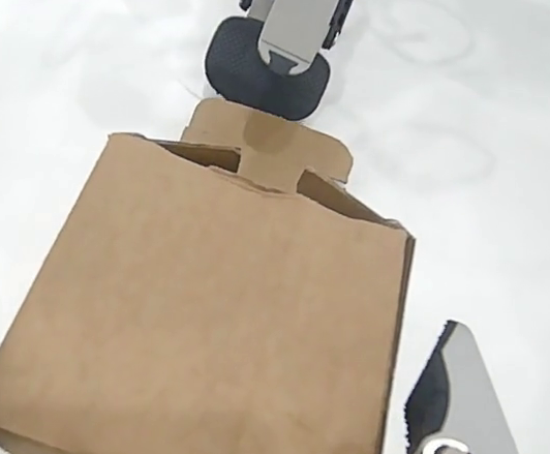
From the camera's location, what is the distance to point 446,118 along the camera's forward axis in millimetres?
294

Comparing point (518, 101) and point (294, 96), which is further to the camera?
point (518, 101)

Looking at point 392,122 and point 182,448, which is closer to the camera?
point 182,448

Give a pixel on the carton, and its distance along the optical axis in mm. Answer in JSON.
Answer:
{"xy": [219, 341], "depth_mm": 97}

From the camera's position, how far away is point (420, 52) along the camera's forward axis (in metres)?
0.322

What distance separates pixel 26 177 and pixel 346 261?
152 mm

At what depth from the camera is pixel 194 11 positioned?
0.957 feet

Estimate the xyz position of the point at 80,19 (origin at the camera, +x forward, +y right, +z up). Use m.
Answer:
(0.267, -0.104, 0.112)

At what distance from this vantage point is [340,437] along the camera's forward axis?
9.4 centimetres

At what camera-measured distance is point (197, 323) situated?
0.323ft

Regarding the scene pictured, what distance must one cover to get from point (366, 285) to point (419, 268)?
0.124 metres

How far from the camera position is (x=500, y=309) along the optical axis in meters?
0.231

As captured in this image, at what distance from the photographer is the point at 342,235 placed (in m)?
0.122

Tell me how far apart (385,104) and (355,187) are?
0.207 ft

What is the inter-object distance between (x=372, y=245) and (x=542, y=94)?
260 mm

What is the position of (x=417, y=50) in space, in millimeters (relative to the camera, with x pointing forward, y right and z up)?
(323, 82, 102)

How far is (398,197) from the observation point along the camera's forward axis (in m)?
0.253

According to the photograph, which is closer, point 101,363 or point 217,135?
point 101,363
